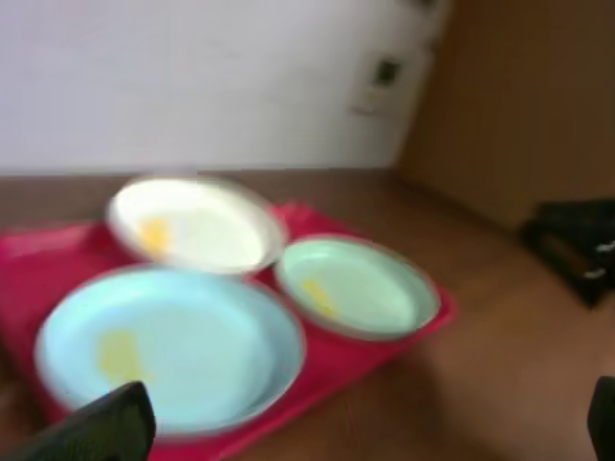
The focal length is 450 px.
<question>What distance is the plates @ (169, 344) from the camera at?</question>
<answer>Approximately 353 mm</answer>
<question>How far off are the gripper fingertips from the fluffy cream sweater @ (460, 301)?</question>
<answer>This image doesn't seem to have a fluffy cream sweater in it.</answer>
